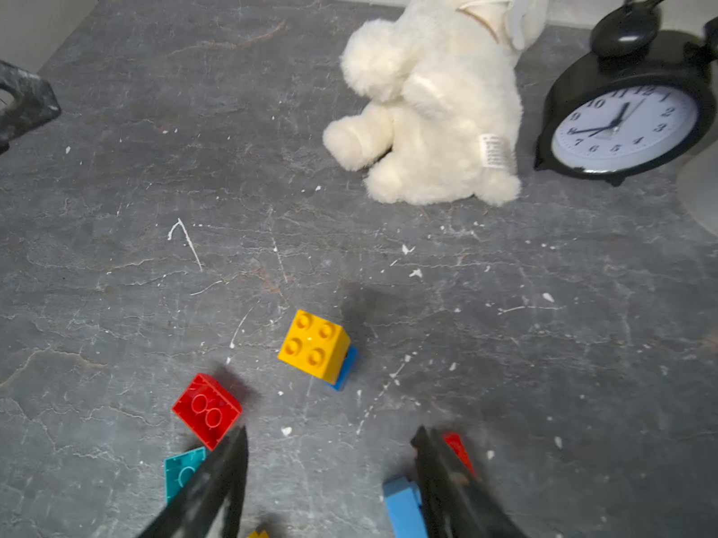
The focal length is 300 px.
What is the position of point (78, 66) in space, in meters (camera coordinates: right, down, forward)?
(-0.402, -0.272, 0.401)

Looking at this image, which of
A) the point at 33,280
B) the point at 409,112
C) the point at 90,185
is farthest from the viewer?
the point at 90,185

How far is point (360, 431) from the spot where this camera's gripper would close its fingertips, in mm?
158

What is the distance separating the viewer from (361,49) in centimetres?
21.1

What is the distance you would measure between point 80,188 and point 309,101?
285mm

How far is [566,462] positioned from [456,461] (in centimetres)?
21.9

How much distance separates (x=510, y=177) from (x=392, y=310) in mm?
143

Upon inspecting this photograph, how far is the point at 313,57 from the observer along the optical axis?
0.39 meters

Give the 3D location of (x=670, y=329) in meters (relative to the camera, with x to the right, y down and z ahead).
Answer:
(0.250, 0.046, 0.263)

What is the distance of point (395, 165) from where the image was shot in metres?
0.28

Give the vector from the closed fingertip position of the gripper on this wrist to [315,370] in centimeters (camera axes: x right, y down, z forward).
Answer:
(-2.0, 0.6, 8.3)

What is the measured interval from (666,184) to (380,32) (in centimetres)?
30.3

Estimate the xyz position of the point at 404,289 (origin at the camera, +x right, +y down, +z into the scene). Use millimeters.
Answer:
(40, 17, 277)

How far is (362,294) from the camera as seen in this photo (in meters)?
0.28

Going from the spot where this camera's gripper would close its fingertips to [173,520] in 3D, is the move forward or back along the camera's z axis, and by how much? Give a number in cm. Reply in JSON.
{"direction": "back", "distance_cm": 3.6}

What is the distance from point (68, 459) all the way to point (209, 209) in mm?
237

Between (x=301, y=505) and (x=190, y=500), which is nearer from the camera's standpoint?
(x=190, y=500)

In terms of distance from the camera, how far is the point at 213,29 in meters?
0.42

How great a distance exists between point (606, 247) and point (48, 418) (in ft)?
1.69

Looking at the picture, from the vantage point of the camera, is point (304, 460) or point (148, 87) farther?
point (148, 87)

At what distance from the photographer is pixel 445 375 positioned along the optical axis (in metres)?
0.25

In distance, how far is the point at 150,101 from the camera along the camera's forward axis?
1.217ft

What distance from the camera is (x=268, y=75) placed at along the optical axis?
379 millimetres

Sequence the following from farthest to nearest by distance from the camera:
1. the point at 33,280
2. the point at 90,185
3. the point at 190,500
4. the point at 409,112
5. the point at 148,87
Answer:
the point at 148,87 > the point at 90,185 > the point at 33,280 > the point at 409,112 > the point at 190,500

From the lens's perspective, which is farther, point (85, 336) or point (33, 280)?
point (33, 280)

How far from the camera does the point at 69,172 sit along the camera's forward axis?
1.100 feet

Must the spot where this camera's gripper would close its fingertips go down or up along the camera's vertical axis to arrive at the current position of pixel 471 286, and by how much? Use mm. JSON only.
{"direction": "up", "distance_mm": 36}
